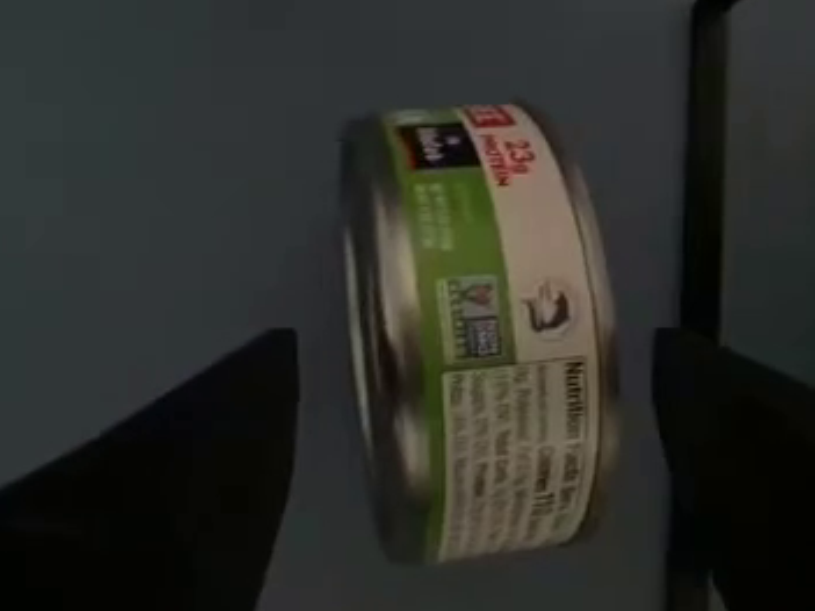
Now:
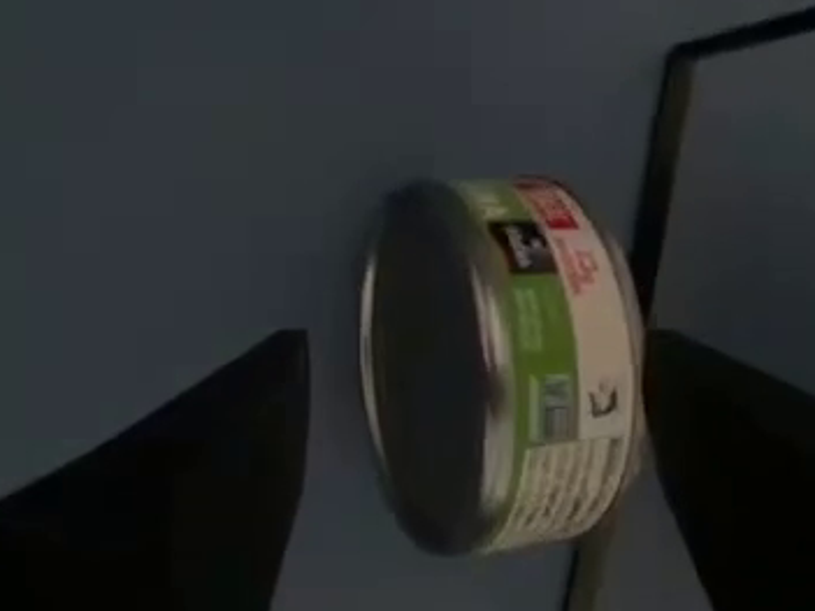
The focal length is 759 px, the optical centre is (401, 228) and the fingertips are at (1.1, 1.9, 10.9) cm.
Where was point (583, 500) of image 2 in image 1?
[552, 459]
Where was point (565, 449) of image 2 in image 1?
[500, 375]
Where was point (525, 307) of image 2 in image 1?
[429, 202]
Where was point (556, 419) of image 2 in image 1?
[479, 334]
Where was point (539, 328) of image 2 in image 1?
[448, 223]
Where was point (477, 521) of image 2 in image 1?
[412, 502]
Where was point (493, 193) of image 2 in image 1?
[423, 109]
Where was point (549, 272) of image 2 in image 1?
[467, 165]
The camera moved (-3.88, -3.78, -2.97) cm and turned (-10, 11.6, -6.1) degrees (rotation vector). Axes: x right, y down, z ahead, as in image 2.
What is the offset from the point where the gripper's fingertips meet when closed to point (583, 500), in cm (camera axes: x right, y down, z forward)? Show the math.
Same point in image 1: (552, 459)
Lens distortion: small
Corrected for the turn = (552, 459) rotated by (10, -11.6, 6.1) degrees = (377, 323)
Parallax in x = 377 - 583 = -206 px
Pixels from centre = 377 - 401 = -24 px
Depth = (focal length * move right - pixels from centre * move ahead) / parallax = (759 * (-3.88) - (-24) * (-2.97)) / (-206) = (-2944.92 - 71.28) / (-206) = -3016.2 / (-206) = 14.6 cm
Right of the camera = (x - centre x) * depth / focal length = (583 - 401) * 14.6 / 759 = 3.5 cm
Down from the camera = (y - centre y) * depth / focal length = (500 - 228) * 14.6 / 759 = 5.2 cm
From the fingertips = (right, down, depth) - fingertips = (3.5, 5.2, 14.6) - (1.1, 1.9, 10.9) = (2.4, 3.3, 3.7) cm
Between the fingers? no
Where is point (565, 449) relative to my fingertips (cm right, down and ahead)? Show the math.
Same point in image 1: (500, 375)
Lens distortion: small
Corrected for the turn = (500, 375) rotated by (10, -11.6, 6.1) degrees = (336, 242)
Parallax in x = 336 - 565 = -229 px
Pixels from centre = 336 - 401 = -65 px
Depth = (focal length * move right - pixels from centre * move ahead) / parallax = (759 * (-3.88) - (-65) * (-2.97)) / (-229) = (-2944.92 - 193.05) / (-229) = -3137.97 / (-229) = 13.7 cm
Right of the camera = (x - centre x) * depth / focal length = (565 - 401) * 13.7 / 759 = 3.0 cm
Down from the camera = (y - centre y) * depth / focal length = (449 - 228) * 13.7 / 759 = 4.0 cm
From the fingertips = (right, down, depth) - fingertips = (3.0, 4.0, 13.7) - (1.1, 1.9, 10.9) = (1.9, 2.1, 2.8) cm
Between the fingers? no
